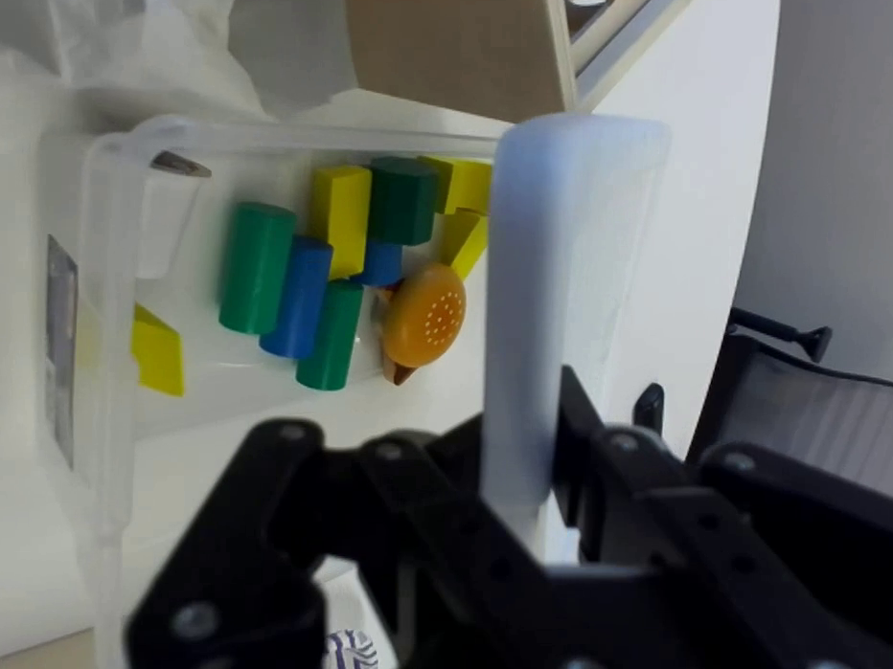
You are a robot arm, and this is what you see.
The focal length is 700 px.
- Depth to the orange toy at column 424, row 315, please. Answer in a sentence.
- Looking through the camera, the orange toy at column 424, row 315 is about 46.6 cm away.
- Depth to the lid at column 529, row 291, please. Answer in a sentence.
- Looking through the camera, the lid at column 529, row 291 is about 13.1 cm away.
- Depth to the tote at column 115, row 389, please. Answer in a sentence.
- Looking through the camera, the tote at column 115, row 389 is about 26.7 cm away.
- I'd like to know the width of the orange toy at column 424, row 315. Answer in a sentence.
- Side to side, the width of the orange toy at column 424, row 315 is about 7.4 cm.
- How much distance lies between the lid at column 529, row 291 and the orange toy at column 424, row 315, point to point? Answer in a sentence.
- Taking depth into account, the lid at column 529, row 291 and the orange toy at column 424, row 315 are 33.5 cm apart.
